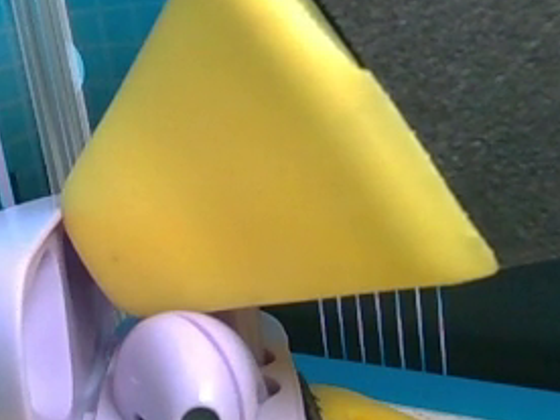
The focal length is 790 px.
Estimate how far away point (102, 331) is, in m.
0.077
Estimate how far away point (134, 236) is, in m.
0.074
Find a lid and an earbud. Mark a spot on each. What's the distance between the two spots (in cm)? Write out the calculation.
Lid: pixel (5, 325), depth ≈ 6.0 cm
Earbud: pixel (183, 372), depth ≈ 6.2 cm
Difference across the image ≈ 1.4 cm
Depth difference = 6.2 - 6.0 = 0.2 cm
Total distance = sqrt(difference across the image^2 + depth difference^2) = sqrt(1.4^2 + 0.2^2) = 1.4 cm
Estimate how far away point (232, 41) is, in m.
0.061
